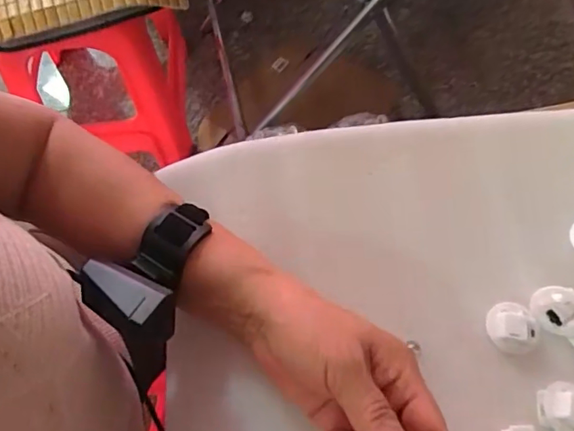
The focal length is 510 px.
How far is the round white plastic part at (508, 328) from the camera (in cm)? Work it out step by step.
Endpoints: (485, 328), (538, 328)
Actual size: about 3.5 cm
Size in the image = 538 - 485 = 53 px
Depth = focal length * actual size / size in the image = 510 * 3.5 / 53 = 33.7 cm
